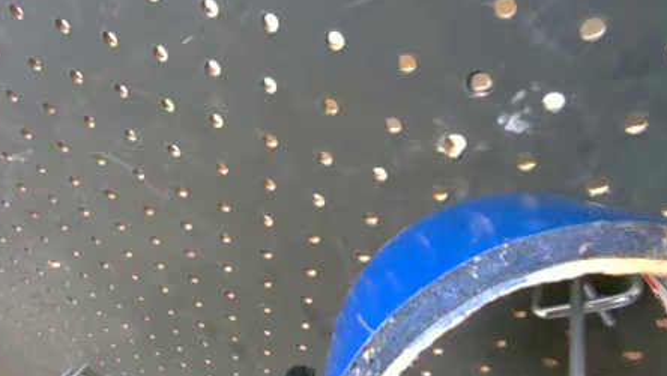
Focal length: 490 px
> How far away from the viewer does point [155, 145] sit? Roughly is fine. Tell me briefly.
Relative to the camera, point [155, 145] sits at a depth of 20 centimeters.
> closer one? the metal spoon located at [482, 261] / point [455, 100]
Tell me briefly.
I can't spot any metal spoon.
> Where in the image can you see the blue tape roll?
[502, 278]
